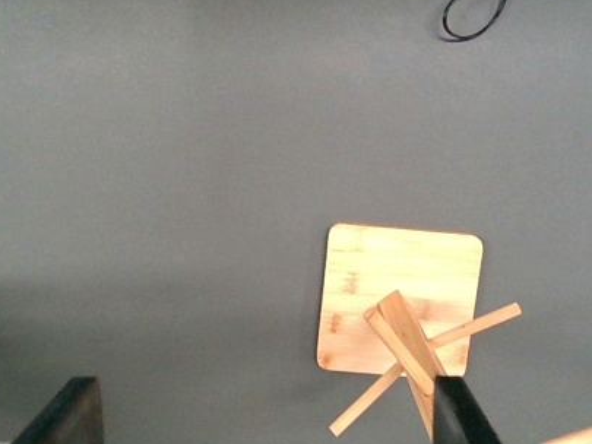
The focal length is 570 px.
From where this photo was taken, how far away is the spot at <313, 95> in inches? 22.3
Depth estimate for the spot at <249, 272>, please. Answer in inches. 23.7
So how far away from us is the spot at <493, 40> in this picture in inches? 21.8
How far away does the spot at <221, 124> sit from the point where this was shot in inches? 22.6
I'm wondering how far the spot at <453, 139> is from the spot at <249, 272>. Answer in inches. 9.9
How far off is the spot at <186, 121> from whoever took this picture in inches? 22.6
